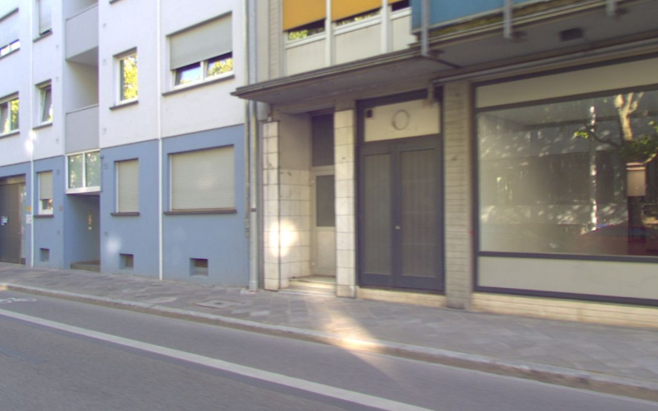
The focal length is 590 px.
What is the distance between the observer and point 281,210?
451 inches

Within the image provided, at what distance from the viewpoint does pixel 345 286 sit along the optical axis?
10427 millimetres

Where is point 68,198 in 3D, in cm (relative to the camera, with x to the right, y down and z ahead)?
(-785, -20, 1762)

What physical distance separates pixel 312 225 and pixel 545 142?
15.5 feet

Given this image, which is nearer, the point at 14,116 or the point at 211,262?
the point at 211,262

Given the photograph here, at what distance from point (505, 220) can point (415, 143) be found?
1881 millimetres

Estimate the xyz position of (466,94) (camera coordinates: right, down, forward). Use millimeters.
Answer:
(2066, -1628, 9011)

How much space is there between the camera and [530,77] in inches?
334

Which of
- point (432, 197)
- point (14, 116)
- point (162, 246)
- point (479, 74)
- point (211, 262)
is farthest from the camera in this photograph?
point (14, 116)

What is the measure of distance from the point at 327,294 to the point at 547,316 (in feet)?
13.4

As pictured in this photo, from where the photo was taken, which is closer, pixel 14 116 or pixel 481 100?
pixel 481 100

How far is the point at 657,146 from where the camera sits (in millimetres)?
16863

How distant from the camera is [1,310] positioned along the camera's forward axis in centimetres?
1092

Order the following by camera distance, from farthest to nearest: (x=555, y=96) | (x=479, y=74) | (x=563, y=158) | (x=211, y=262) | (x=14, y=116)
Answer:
(x=14, y=116) → (x=211, y=262) → (x=563, y=158) → (x=479, y=74) → (x=555, y=96)

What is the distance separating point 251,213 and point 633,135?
963cm

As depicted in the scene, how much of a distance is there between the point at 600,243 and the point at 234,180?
27.4 feet

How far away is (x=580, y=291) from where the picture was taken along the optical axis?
800cm

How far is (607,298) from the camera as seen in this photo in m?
7.82

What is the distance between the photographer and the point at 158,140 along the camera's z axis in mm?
14197

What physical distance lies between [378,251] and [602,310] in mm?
3612

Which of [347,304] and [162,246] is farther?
[162,246]

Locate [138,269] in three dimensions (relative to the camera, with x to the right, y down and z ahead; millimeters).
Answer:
(-4797, 1566, 14787)

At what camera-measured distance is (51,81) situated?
59.2 feet
